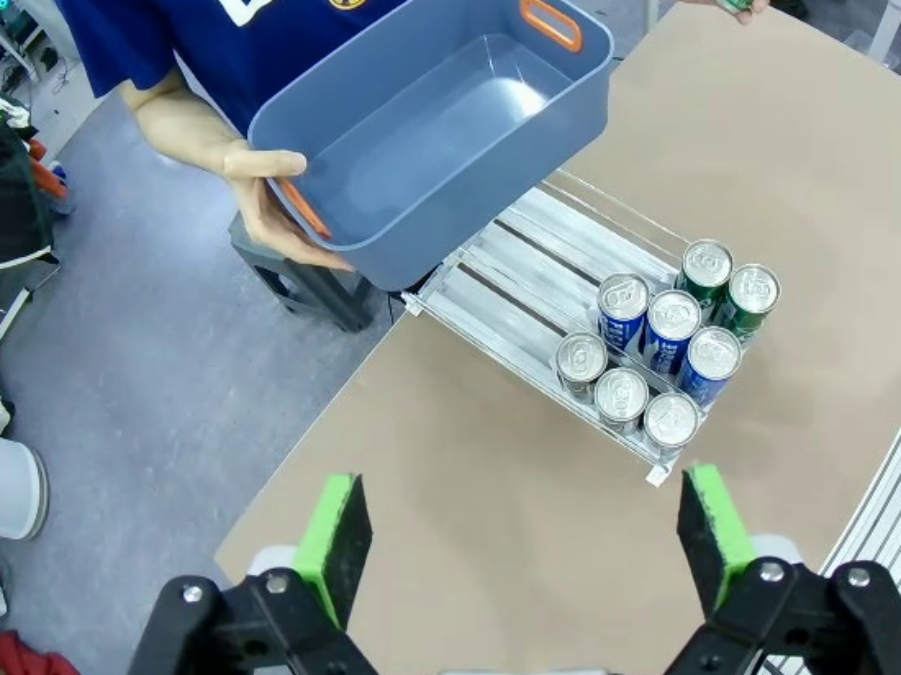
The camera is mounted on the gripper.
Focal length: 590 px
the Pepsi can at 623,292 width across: 0.044 m
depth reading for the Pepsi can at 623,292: 0.568 m
